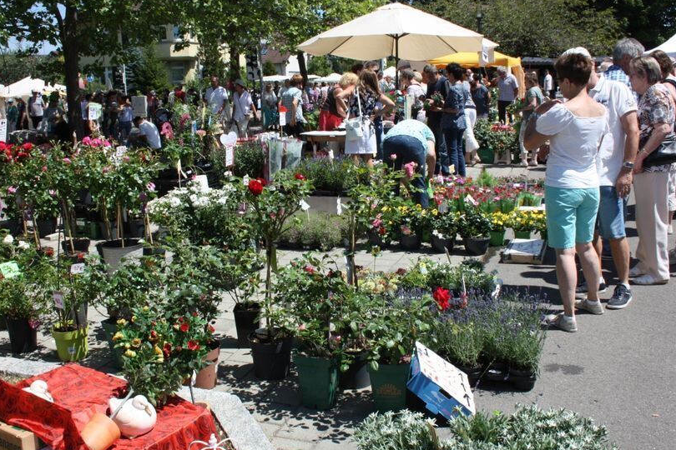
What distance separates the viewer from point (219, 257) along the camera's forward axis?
177 inches

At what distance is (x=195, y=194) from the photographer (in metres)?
6.25

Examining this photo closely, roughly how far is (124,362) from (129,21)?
913 centimetres

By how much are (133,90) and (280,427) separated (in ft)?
131

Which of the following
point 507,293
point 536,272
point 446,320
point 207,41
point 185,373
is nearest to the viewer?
point 185,373

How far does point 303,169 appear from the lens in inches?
339

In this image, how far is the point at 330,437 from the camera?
144 inches

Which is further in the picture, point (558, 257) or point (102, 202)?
point (102, 202)

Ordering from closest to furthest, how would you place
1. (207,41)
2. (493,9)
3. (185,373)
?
(185,373) → (207,41) → (493,9)

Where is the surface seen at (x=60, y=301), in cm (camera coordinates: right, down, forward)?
(-190, 52, 450)

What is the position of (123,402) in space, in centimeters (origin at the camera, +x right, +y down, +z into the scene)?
(-96, 79, 294)

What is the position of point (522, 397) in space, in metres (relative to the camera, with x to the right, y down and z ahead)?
(1.12, 1.05, 4.08)

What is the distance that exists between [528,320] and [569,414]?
1.23m

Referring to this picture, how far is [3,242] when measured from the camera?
5.49 m

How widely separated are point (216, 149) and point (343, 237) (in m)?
3.60

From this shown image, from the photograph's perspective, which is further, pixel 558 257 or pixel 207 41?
pixel 207 41

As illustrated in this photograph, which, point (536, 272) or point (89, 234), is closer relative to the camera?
point (536, 272)

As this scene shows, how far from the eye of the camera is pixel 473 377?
4.16m

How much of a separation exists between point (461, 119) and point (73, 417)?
882 centimetres

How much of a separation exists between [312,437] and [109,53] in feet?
32.2

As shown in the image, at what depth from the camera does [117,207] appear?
7.28 m

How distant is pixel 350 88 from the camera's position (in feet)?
32.9

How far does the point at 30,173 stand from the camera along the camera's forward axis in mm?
6408
